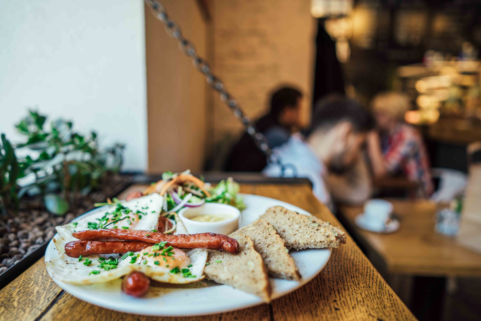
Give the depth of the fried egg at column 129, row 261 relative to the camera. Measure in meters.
0.335 m

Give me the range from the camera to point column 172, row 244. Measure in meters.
0.351 m

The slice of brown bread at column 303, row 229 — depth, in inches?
15.0 in

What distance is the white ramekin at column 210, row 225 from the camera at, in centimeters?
41.4 cm

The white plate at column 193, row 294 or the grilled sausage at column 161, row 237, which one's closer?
The white plate

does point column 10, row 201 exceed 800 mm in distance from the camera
No

